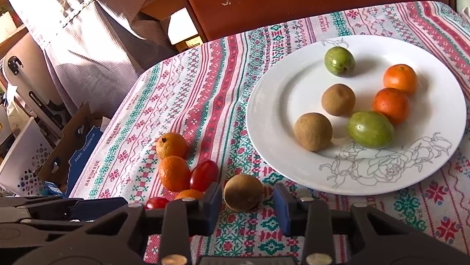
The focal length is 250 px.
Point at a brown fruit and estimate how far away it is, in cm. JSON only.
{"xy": [338, 100], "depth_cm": 18.4}
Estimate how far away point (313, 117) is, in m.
0.176
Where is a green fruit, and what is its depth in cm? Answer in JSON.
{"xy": [371, 130], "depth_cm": 15.2}
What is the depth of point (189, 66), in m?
0.376
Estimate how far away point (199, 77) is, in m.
0.351
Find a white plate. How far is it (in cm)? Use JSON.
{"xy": [291, 90], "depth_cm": 24.3}
